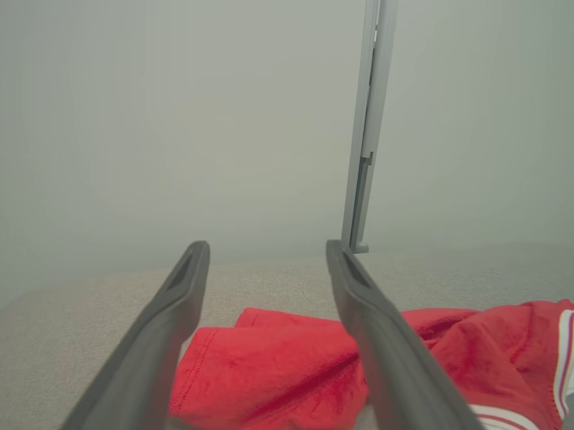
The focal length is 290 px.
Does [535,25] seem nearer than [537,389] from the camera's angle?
No

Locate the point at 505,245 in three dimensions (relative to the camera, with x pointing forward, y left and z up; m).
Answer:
(0.603, -0.442, -0.063)

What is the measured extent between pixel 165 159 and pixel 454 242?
874 mm

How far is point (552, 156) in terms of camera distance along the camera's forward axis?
897mm

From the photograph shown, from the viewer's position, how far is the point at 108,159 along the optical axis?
0.62 meters

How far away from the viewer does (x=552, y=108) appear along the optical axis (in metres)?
0.84

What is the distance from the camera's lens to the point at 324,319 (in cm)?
33.9

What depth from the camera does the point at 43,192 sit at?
2.007 feet

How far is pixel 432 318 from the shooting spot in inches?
11.69

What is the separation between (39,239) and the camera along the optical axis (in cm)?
64.0

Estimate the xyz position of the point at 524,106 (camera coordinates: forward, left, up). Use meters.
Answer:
(0.818, -0.646, 0.296)

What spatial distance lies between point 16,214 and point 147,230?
0.28 metres

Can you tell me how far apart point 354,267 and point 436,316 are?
25.9 cm

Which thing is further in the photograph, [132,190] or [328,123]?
[328,123]

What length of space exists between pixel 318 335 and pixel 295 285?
0.16 m

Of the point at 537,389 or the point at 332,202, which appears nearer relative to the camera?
the point at 537,389

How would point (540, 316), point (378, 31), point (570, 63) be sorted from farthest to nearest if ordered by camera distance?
point (570, 63), point (378, 31), point (540, 316)

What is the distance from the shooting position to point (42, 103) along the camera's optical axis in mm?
558

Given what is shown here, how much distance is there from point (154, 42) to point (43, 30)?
20.1 centimetres

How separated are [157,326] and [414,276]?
460 mm

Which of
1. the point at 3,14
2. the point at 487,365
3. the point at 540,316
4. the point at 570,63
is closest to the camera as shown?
the point at 487,365

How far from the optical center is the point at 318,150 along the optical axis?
2.434 feet

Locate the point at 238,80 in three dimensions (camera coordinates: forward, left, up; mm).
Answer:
(642, 106, 290)
